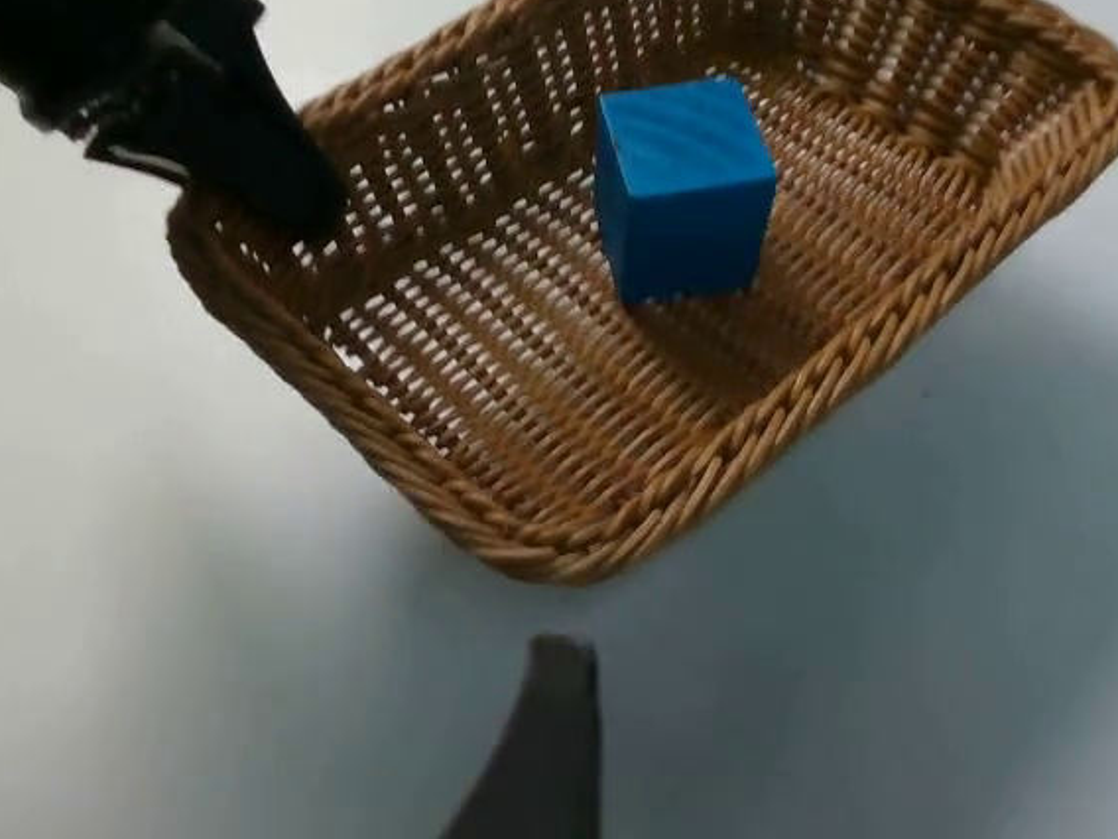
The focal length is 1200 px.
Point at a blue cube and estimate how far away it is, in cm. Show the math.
Location: (683, 174)
Edge pixels: (671, 86), (701, 296)
Size in pixels = sqrt((701 - 671)**2 + (296 - 86)**2) = 212 px
True size ~ 8.0 cm
Depth = focal length * true size / size in pixels = 1200 * 8.0 / 212 = 45.3 cm
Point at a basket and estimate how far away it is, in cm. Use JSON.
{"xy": [565, 430], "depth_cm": 42.9}
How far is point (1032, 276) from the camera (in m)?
0.48
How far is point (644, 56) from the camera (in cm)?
51.8
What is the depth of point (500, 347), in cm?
45.3
